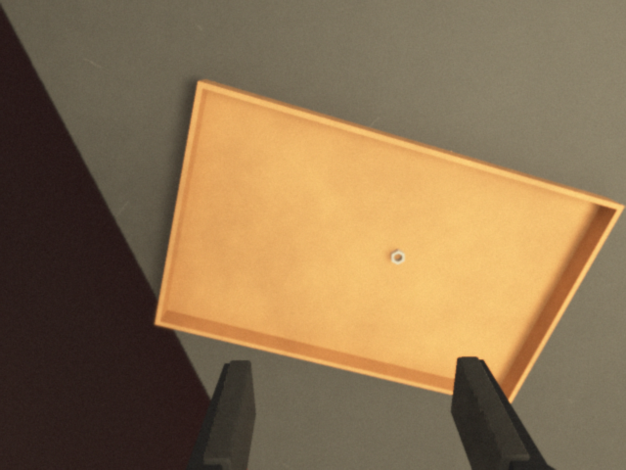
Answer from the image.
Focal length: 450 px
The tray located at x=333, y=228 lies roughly 7.4 in from the fingertips.
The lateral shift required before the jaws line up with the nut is 1.9 in right.
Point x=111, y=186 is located 9.8 in from the end effector's fingertips.
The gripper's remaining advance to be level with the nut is 7.3 in.
